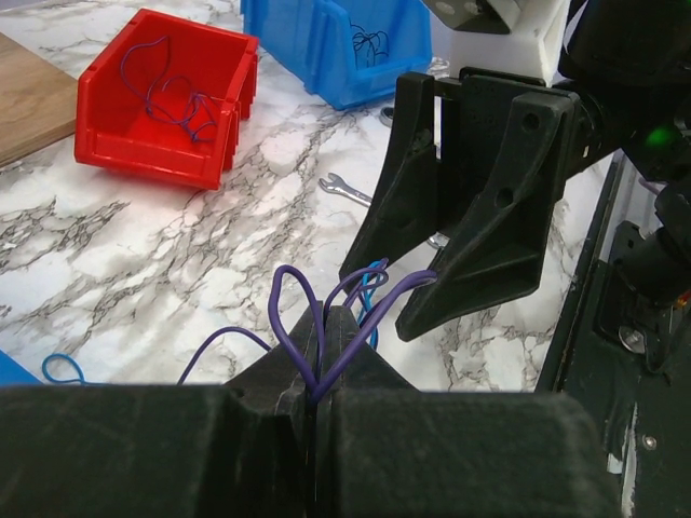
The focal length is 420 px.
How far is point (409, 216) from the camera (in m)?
0.247
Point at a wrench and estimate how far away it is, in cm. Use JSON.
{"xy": [335, 186], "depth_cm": 43.6}
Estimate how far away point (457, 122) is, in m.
0.226
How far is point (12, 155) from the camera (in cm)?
36.2
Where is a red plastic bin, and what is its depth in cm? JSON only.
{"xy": [143, 145], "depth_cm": 35.2}
